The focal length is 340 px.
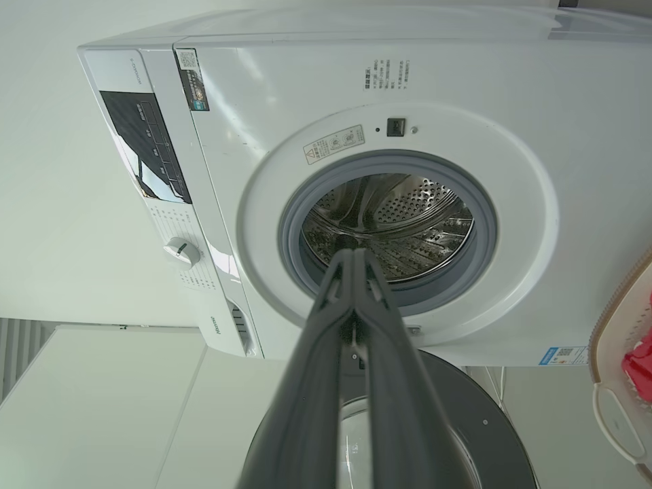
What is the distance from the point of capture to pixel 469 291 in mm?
582

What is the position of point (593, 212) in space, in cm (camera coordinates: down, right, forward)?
(-4.5, 37.4, 43.6)

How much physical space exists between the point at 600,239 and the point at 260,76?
52.1 centimetres

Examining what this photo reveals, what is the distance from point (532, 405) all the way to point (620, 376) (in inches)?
24.09

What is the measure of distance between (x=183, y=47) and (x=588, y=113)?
461 millimetres

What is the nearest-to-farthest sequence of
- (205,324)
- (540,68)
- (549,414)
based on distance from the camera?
(540,68)
(205,324)
(549,414)

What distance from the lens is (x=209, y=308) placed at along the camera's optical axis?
67.1 centimetres

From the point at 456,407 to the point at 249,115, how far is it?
0.559 meters

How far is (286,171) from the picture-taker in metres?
0.464

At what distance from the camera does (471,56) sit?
33.5 centimetres

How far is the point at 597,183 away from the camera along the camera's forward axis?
0.409 meters

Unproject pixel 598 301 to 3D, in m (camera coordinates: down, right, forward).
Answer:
(0.101, 0.477, 0.545)

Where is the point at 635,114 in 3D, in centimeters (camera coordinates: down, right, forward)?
(-15.2, 35.9, 35.2)

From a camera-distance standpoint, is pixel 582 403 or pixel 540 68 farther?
pixel 582 403

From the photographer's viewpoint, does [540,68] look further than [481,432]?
No

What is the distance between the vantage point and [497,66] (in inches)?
13.32

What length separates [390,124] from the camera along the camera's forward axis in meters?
0.408

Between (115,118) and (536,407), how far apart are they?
124.6cm

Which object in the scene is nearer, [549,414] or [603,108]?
[603,108]

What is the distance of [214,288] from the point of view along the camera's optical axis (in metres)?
0.625

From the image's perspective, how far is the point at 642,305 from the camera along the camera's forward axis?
45.0 centimetres

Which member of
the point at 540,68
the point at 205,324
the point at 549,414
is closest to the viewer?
the point at 540,68

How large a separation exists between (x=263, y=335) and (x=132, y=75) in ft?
1.602
